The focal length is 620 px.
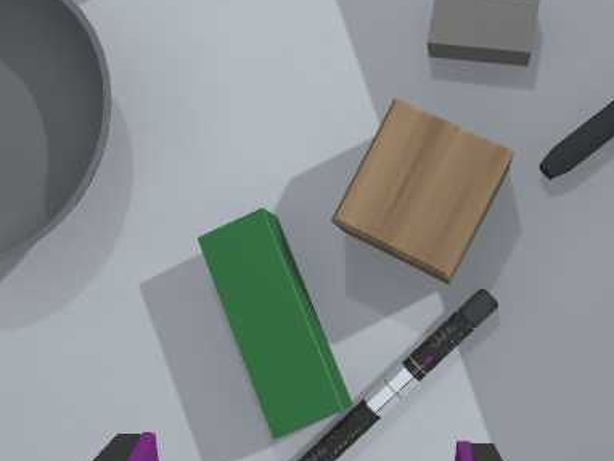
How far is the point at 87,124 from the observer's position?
10.24 inches

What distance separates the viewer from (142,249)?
252mm

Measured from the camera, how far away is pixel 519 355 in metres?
0.209

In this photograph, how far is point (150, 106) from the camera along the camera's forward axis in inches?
10.29

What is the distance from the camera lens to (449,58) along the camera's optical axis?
0.233 m

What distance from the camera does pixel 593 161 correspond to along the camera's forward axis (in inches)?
8.41

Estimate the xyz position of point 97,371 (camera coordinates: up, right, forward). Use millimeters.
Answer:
(-56, -82, 248)

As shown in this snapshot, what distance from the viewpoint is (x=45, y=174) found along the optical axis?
0.264 meters

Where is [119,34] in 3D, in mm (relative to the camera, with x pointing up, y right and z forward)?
(81, -76, 270)

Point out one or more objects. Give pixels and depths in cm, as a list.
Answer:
- pencil (373, 407): 21.0 cm
- block (274, 323): 21.4 cm
- plug (595, 132): 20.5 cm

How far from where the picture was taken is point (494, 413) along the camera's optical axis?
0.208 metres
